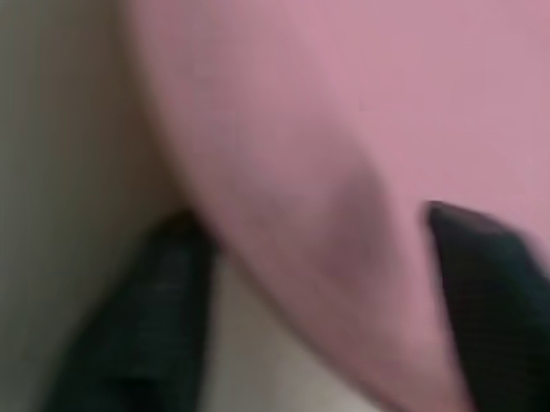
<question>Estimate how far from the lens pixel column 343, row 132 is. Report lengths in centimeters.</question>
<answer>about 12.5 cm</answer>
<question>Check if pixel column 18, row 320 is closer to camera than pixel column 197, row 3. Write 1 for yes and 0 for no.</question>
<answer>1</answer>
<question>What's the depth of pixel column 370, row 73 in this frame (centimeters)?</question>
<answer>about 13.6 cm</answer>
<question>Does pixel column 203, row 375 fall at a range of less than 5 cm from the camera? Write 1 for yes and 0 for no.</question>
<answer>0</answer>
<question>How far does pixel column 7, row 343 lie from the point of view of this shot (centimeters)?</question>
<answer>about 8.0 cm</answer>
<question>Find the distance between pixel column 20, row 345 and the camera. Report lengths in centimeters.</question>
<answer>about 8.0 cm</answer>
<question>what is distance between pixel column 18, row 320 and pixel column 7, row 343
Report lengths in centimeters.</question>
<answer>about 0.4 cm</answer>
